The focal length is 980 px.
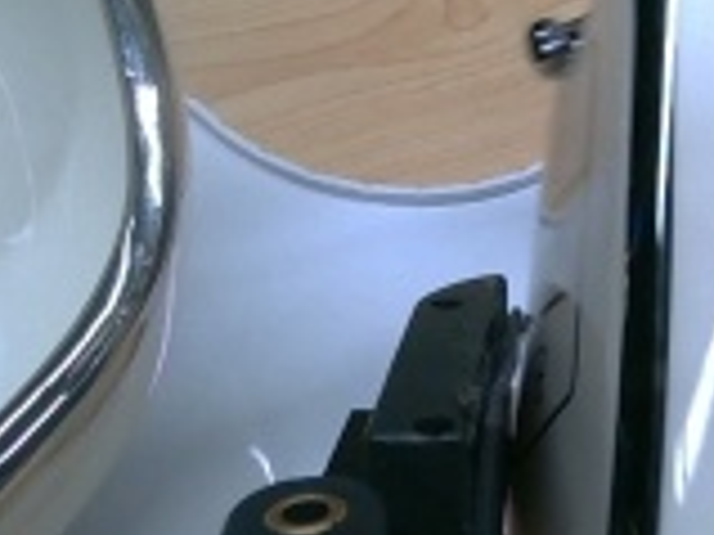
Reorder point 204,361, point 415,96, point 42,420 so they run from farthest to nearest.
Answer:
point 415,96 → point 204,361 → point 42,420

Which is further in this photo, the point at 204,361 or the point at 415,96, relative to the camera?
the point at 415,96

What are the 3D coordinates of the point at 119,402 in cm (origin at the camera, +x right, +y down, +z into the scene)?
(-2.6, 1.5, 11.6)

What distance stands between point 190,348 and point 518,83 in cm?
10.1

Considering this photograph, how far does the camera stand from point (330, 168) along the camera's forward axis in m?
0.211

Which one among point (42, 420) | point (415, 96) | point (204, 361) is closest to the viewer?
point (42, 420)

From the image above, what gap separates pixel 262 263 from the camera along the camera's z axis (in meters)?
0.183

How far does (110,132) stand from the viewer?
13.2cm

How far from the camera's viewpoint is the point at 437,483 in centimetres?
7.3

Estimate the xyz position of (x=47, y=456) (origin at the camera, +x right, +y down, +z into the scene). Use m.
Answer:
(-0.031, 0.019, 0.106)

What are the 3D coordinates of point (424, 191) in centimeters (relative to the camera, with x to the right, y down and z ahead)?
(1.4, -1.5, 18.9)

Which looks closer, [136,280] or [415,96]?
[136,280]

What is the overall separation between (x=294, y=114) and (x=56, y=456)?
0.124 m

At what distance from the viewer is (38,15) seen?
145mm

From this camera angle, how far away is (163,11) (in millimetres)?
236

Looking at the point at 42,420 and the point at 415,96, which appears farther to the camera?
the point at 415,96

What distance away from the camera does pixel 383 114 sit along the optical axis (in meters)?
0.219

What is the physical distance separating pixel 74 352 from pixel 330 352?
0.227ft

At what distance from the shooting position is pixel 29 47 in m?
0.151

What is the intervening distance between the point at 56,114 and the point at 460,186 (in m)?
0.072

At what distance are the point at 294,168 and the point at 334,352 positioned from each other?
0.131 feet

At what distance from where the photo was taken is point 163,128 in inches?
4.65

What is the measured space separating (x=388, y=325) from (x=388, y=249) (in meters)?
0.016
